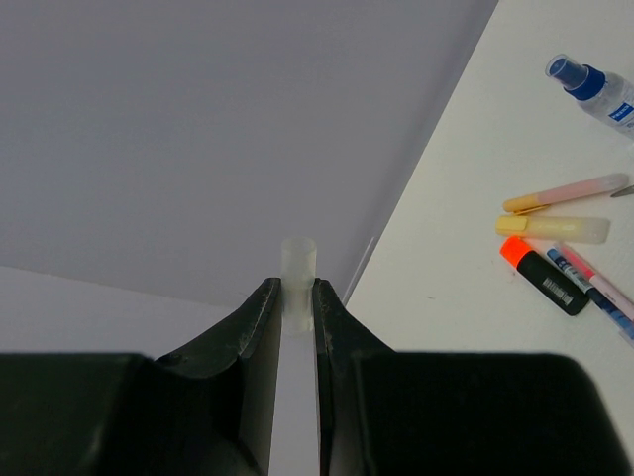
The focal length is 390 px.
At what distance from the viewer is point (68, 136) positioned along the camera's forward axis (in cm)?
51.8

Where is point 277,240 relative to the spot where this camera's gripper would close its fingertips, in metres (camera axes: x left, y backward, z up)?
(0.057, -0.537, 0.023)

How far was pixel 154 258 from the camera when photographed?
63.9cm

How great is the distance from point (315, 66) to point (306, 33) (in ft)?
0.153

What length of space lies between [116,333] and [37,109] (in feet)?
1.043

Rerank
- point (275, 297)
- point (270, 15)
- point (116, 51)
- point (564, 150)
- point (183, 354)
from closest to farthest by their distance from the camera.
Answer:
1. point (183, 354)
2. point (275, 297)
3. point (564, 150)
4. point (116, 51)
5. point (270, 15)

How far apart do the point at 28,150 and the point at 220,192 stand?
0.260 meters

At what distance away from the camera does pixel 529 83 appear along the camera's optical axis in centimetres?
46.8

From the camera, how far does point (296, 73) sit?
0.570 metres

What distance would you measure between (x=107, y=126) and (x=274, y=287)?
51.2cm

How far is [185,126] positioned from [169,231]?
6.72 inches

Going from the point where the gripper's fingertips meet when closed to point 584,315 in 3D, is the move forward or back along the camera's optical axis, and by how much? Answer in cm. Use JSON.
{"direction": "forward", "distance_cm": 19.5}

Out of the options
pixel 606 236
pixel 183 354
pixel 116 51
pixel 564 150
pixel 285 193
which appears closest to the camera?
pixel 183 354

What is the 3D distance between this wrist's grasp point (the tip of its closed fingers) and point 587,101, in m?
0.293

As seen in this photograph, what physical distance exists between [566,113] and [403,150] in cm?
28.8

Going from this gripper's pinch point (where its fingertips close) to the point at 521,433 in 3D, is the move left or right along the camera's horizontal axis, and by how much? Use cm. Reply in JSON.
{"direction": "right", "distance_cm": 2.2}

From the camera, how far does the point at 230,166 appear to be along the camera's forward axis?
0.604 meters

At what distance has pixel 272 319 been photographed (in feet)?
0.377

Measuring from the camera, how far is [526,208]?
415 millimetres

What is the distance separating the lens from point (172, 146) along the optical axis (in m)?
0.568

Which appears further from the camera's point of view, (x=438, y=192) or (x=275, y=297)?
(x=438, y=192)

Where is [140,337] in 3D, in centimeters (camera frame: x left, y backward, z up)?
(25.7, -57.0, -13.8)

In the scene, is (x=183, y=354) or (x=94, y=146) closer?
(x=183, y=354)

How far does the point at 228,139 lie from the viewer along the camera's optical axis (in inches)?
23.04

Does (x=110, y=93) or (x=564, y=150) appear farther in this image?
(x=110, y=93)

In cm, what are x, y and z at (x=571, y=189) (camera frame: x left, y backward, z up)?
(-25.0, -37.2, 5.3)

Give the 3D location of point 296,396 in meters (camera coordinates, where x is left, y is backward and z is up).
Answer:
(0.026, -0.589, -0.232)
